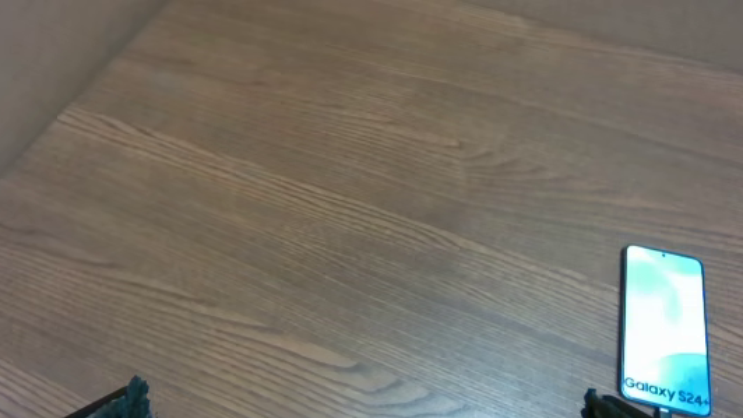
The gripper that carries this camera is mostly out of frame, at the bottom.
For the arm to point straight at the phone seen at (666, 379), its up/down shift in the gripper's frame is 20 centimeters down.
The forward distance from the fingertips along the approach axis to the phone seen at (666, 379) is 24 centimeters.
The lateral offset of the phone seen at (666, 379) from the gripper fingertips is 26 centimeters right.
